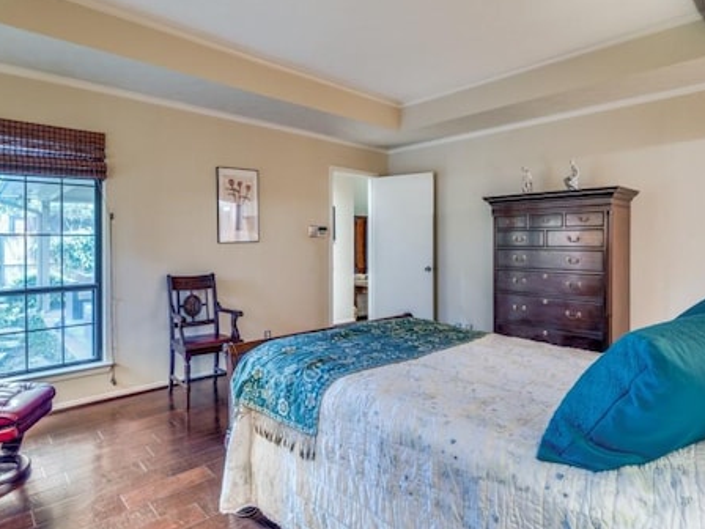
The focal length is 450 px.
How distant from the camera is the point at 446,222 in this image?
5.28 m

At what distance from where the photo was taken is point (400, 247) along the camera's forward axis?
5.47m

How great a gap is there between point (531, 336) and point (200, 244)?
3.01 m

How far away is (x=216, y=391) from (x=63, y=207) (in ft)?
6.36

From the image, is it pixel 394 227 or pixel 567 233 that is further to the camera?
pixel 394 227

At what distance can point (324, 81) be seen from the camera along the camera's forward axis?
3.99 meters

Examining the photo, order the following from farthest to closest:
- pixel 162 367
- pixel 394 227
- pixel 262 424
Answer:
pixel 394 227, pixel 162 367, pixel 262 424

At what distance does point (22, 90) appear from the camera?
2876 millimetres

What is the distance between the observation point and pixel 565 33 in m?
3.28

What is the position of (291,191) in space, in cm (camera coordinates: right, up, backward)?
(-68, 80, -479)

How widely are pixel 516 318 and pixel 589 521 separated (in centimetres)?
315

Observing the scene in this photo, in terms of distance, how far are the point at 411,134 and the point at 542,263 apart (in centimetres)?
197

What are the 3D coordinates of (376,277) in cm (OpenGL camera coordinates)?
(27, -16, -568)

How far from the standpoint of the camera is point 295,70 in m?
3.72

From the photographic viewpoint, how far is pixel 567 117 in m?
4.43

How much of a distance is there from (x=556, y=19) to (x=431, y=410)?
9.13 feet

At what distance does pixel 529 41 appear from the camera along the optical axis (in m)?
3.37

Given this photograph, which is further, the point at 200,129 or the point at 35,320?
the point at 200,129

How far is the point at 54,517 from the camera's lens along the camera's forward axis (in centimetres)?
198

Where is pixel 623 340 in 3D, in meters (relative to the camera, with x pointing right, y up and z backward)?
(0.66, -0.18, -1.22)

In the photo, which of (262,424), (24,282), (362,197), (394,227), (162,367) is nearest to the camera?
(262,424)

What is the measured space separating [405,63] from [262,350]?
106 inches

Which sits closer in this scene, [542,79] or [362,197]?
[542,79]
